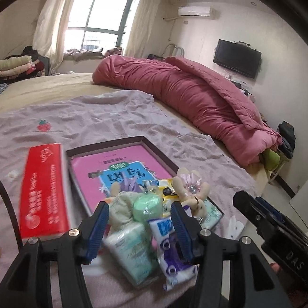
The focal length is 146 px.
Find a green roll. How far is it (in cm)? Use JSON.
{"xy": [148, 206], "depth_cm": 19.1}
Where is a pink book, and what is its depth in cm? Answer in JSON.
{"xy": [109, 166], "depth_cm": 33.7}
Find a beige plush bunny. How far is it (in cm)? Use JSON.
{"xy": [190, 192], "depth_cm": 23.6}
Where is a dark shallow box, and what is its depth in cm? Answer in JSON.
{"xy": [157, 151], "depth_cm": 38.9}
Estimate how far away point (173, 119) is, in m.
0.624
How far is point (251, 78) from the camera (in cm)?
141.0
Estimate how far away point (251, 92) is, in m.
1.478
